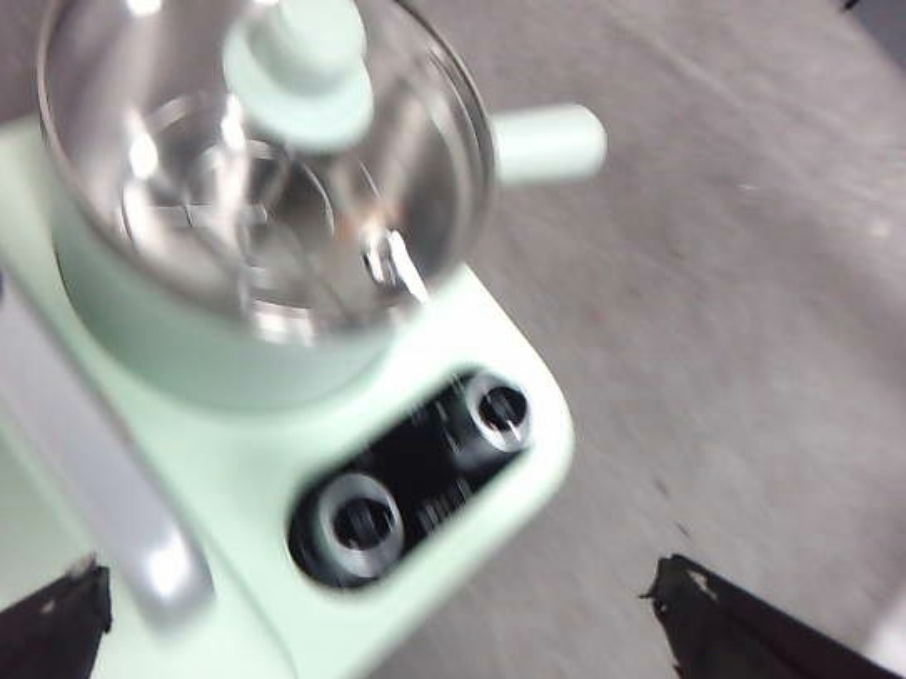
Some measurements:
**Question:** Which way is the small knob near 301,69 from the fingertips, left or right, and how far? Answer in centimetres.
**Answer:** Left: 2.6 cm.

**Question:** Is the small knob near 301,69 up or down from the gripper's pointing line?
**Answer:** Up.

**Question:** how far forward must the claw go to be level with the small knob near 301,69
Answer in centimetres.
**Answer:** 14.6 cm.

